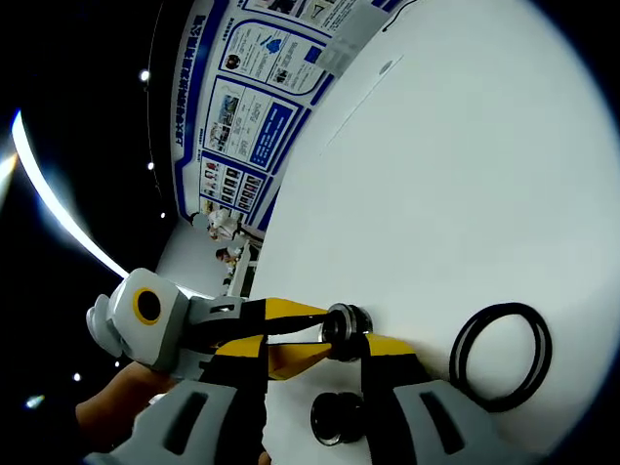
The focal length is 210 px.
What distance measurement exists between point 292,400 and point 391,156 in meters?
0.273

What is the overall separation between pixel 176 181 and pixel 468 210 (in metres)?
3.959

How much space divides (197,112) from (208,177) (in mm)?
1173

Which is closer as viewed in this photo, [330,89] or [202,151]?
[330,89]

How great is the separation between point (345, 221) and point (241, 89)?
2.314 metres

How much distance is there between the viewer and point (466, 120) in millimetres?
98

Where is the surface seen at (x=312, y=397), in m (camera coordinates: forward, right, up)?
(0.143, 0.002, -0.148)

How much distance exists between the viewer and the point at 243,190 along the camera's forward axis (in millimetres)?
3162

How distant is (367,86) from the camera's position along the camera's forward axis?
1.102ft

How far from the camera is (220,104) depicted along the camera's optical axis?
1.910 metres

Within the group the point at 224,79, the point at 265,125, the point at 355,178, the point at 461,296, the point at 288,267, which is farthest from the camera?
the point at 265,125

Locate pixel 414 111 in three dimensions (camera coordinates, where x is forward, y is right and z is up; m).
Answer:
(0.163, 0.104, 0.123)

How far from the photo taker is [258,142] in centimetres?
238.2

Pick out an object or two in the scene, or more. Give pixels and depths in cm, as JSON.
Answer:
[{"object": "wheel", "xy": [345, 322], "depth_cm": 12.4}]

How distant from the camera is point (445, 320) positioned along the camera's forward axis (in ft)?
0.256

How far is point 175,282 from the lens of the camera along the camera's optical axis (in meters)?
3.471

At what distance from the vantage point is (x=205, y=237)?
4047mm

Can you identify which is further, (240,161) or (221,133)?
(240,161)
